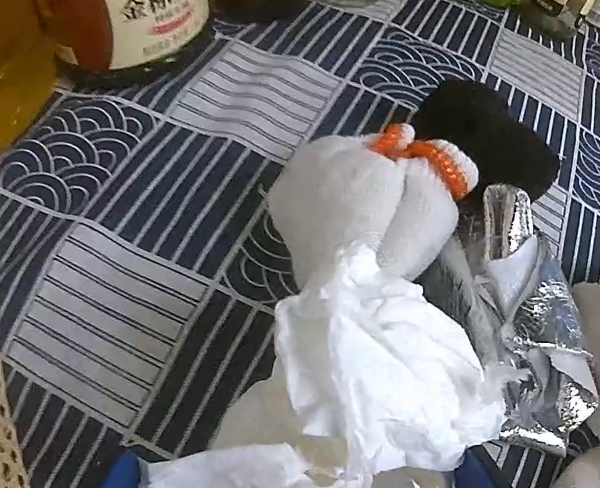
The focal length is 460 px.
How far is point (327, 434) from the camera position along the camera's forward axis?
0.10 meters

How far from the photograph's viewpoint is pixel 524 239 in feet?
0.54

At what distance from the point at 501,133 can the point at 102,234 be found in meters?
0.19

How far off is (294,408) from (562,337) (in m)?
0.11

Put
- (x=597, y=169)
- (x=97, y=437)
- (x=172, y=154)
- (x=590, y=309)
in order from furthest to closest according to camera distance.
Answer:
(x=597, y=169) > (x=172, y=154) > (x=590, y=309) > (x=97, y=437)

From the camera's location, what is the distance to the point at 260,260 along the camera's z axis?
20.5 centimetres

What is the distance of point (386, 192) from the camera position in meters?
0.16

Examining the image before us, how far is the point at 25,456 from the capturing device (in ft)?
0.51

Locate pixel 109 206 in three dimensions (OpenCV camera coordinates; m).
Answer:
(-0.092, -0.021, 0.211)

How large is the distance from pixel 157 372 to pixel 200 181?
0.09m

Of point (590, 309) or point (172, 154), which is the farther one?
point (172, 154)

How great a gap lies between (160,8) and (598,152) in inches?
11.34

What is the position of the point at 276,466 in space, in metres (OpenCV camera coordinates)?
(-0.005, 0.048, 0.091)

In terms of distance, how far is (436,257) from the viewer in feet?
0.59

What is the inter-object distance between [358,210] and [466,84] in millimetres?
110

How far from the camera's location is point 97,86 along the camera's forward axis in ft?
0.80

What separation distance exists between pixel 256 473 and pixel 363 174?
0.362 ft

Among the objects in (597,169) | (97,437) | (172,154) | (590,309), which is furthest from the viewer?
(597,169)

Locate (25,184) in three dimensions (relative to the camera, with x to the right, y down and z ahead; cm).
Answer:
(-14.5, -3.8, 21.4)

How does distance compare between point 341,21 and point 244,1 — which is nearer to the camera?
point 244,1

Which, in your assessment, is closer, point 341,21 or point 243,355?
point 243,355

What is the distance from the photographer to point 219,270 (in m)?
0.20

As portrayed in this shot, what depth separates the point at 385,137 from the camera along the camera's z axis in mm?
189
